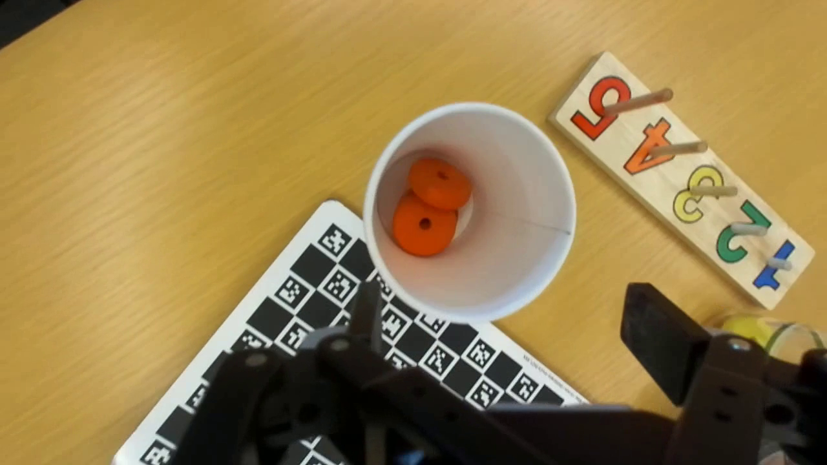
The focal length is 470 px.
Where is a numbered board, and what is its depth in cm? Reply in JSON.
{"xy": [618, 137], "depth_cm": 29.9}
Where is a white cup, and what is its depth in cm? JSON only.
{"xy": [469, 285], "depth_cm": 22.9}
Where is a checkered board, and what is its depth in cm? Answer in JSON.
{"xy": [300, 296], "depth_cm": 28.2}
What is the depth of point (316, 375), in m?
0.111
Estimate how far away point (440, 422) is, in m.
0.084
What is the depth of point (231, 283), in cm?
28.4
